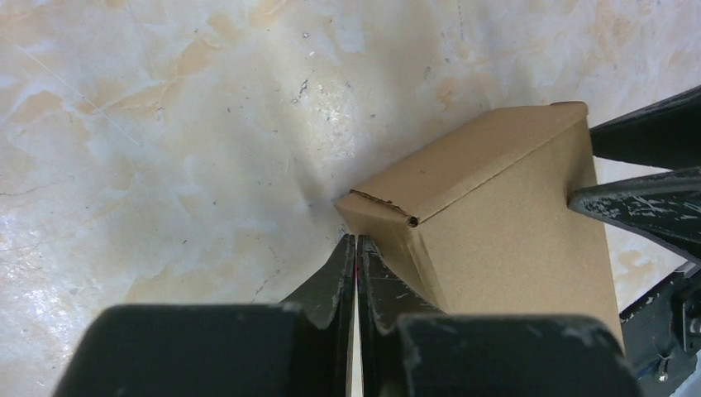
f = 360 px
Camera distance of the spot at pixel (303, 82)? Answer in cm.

Somewhere near 14.5 cm.

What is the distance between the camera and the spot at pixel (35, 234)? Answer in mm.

Maybe 117 mm.

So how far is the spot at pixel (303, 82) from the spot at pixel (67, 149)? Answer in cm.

Just about 8.5 cm.

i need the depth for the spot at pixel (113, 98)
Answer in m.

0.119 m.

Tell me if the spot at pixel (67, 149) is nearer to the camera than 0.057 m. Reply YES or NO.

NO

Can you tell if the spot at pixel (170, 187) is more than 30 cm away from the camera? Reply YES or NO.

NO

